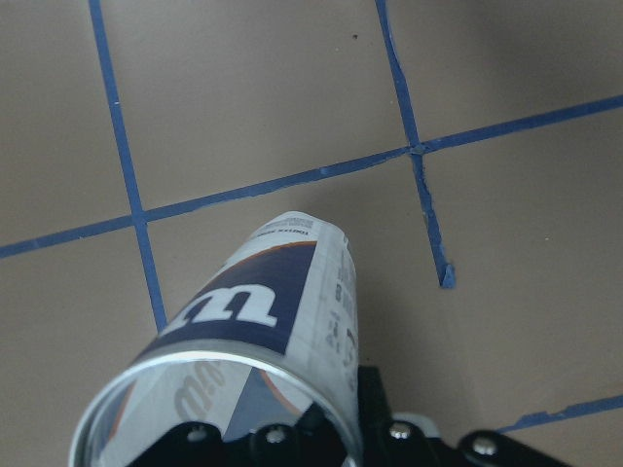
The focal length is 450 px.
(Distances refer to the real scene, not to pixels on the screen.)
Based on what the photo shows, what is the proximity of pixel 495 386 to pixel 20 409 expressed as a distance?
0.415m

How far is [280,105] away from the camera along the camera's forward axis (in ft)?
1.271

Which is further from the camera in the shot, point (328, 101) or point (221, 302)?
point (328, 101)

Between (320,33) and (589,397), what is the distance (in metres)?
0.376

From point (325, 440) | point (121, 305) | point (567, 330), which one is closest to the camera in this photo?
point (325, 440)

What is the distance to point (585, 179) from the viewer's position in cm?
36.9

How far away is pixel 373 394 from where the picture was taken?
137 millimetres

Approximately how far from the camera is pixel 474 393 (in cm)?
37.3

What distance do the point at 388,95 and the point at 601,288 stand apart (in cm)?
23.6

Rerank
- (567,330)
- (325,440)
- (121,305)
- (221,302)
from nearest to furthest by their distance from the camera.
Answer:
1. (325,440)
2. (221,302)
3. (567,330)
4. (121,305)

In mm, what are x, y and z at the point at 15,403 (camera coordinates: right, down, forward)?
(-269, 153, 401)

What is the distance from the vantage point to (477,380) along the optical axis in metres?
0.372

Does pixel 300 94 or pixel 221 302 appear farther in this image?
pixel 300 94

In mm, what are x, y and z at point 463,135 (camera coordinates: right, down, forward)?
(124, -81, 376)

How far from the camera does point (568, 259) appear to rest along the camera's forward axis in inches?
14.52

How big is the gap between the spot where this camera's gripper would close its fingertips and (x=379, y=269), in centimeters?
22.5

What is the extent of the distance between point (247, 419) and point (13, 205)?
338mm

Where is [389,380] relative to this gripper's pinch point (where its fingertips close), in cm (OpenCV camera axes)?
(5.0, 6.6, 21.7)

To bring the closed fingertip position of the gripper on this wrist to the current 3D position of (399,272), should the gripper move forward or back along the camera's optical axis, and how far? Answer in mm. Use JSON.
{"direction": "forward", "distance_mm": 218}

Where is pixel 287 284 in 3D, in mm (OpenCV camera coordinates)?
(-11, 20, 170)

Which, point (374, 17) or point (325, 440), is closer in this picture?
point (325, 440)

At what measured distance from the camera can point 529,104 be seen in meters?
0.373

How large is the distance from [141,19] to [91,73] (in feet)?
0.215

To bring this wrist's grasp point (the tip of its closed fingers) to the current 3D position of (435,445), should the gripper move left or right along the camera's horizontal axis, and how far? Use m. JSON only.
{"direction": "right", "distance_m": 0.019}

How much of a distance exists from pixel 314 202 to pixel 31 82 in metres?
0.279

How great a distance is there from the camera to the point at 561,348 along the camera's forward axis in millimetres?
368

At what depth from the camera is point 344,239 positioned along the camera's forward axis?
0.263m
